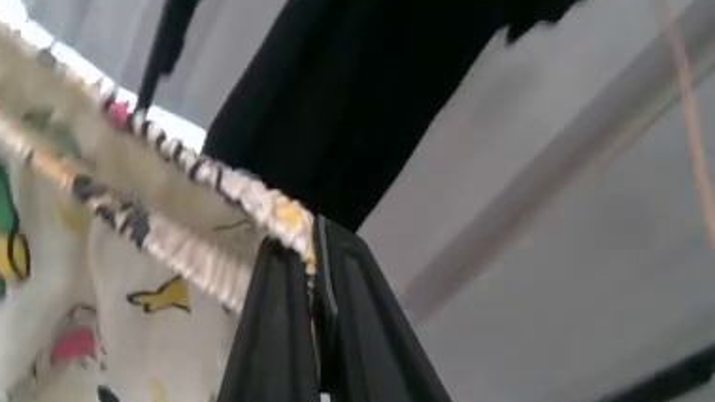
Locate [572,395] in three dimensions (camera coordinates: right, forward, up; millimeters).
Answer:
(364, 1092, -334)

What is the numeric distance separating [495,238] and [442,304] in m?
0.180

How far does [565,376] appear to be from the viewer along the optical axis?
1098 millimetres

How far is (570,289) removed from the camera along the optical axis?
1.060 metres

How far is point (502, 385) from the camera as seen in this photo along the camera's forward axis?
1173mm

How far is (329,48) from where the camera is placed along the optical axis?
53.7cm

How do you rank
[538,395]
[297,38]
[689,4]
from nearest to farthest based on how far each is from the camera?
[297,38] → [689,4] → [538,395]

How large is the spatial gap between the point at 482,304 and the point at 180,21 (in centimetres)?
72.4

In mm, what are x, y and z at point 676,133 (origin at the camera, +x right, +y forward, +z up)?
(423, 911, 88)

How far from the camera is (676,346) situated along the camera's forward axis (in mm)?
969

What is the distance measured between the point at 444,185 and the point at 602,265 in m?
0.297

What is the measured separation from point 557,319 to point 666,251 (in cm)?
21.0

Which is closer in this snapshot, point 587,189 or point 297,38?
point 297,38

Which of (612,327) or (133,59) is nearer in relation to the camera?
(612,327)

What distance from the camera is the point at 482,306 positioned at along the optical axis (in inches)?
46.04

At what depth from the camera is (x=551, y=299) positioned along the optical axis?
1.086m

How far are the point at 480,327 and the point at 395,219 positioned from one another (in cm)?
26.0

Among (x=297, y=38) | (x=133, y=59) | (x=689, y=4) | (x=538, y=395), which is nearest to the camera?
(x=297, y=38)

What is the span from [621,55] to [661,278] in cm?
32.5

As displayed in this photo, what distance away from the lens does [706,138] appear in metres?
0.889

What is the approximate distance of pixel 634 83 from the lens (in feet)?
3.054

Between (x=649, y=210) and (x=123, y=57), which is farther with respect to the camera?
(x=123, y=57)

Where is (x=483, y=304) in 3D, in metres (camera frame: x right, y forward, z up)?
(0.228, 1.166, -0.192)
